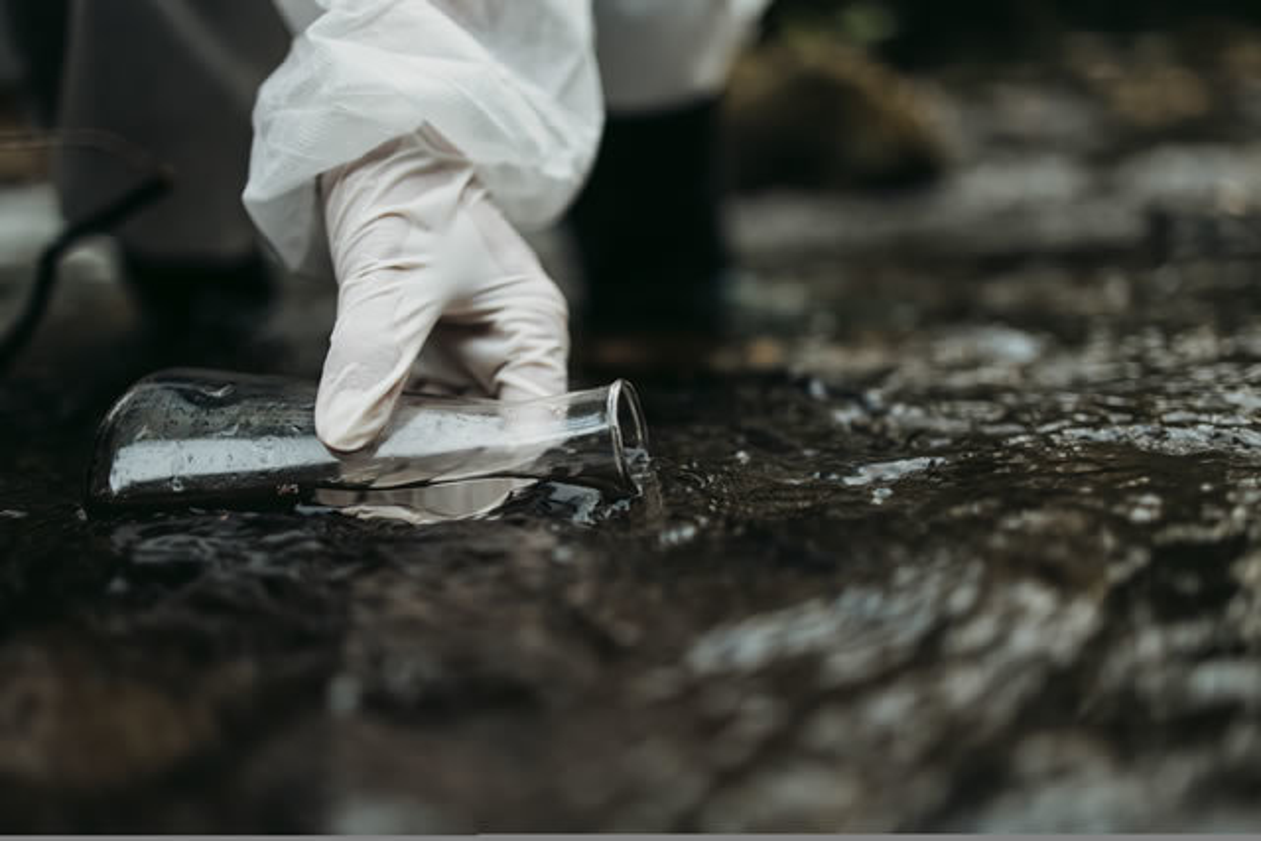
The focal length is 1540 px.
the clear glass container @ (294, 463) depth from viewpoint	48 centimeters.
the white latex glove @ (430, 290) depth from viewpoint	50 centimeters.
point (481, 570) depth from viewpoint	44 centimeters.
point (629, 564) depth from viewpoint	45 centimeters.
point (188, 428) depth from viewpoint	49 centimeters.
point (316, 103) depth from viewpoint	51 centimeters.
